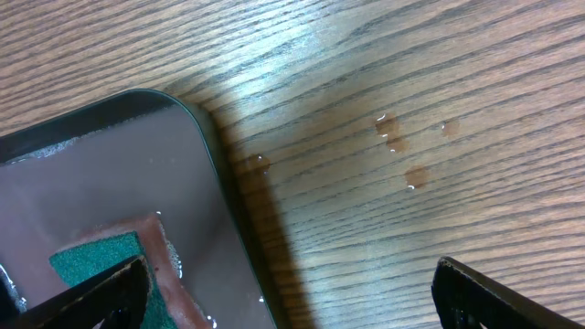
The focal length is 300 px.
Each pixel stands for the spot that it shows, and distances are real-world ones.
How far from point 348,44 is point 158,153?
0.120m

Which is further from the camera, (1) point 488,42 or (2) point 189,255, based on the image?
(2) point 189,255

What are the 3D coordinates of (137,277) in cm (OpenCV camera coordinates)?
(-4.6, 3.5, 8.9)

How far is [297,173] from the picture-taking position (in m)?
0.170

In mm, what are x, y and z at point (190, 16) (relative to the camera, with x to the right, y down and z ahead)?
(-51, -76, 153)

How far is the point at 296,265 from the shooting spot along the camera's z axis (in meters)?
0.185

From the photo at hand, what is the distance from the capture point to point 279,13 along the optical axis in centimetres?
15.0

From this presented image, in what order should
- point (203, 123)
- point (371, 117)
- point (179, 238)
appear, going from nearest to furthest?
point (203, 123) → point (371, 117) → point (179, 238)

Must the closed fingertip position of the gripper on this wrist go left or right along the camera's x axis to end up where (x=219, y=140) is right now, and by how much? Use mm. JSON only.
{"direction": "left", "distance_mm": 39}

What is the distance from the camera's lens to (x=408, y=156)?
16.4cm

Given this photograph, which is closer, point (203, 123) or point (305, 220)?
point (203, 123)

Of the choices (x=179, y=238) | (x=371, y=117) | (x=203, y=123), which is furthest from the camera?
(x=179, y=238)

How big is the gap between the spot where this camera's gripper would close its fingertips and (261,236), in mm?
88

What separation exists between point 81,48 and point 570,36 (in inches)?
9.90

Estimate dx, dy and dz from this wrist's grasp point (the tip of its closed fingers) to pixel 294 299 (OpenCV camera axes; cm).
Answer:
(0.3, 5.3, 9.6)

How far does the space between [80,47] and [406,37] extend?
6.80 inches

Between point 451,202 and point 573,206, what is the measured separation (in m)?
0.067

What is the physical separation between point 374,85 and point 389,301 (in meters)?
0.134

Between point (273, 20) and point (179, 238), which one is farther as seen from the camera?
point (179, 238)

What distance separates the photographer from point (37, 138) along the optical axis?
6.14 inches

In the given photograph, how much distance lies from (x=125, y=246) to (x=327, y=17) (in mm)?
175

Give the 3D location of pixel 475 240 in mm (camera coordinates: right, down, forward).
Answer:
(110, 46, 174)

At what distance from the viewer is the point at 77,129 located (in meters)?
0.158

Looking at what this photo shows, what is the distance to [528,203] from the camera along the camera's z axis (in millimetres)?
166

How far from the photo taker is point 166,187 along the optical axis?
0.174 meters

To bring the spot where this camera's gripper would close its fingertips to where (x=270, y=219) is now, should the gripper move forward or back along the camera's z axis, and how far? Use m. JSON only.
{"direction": "forward", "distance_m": 0.083}

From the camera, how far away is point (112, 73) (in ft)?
0.532
